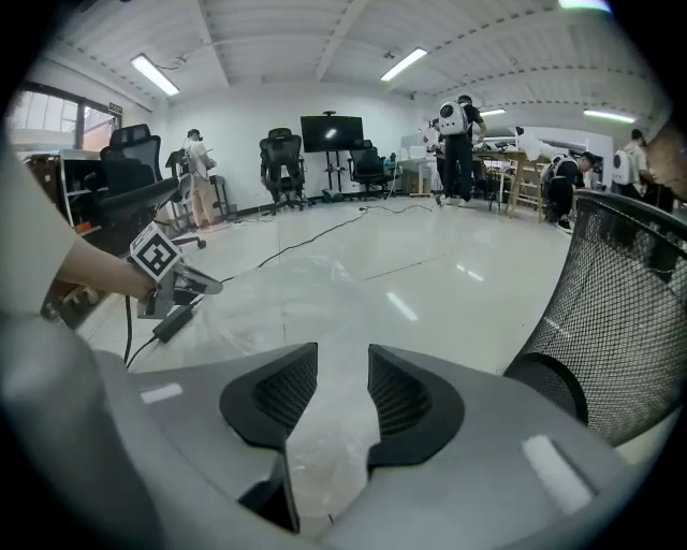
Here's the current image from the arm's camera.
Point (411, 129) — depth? It's about 329.6cm away.
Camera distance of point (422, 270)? Point (422, 270) sits about 48.2cm away.
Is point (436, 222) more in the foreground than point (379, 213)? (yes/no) yes
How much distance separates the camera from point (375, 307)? It's roughly 35.7cm from the lens.
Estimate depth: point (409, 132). Looks like 332.3cm.
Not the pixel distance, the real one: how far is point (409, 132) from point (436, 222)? Roughly 413.5cm.
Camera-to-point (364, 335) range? Point (364, 335) sits about 29.2cm away.
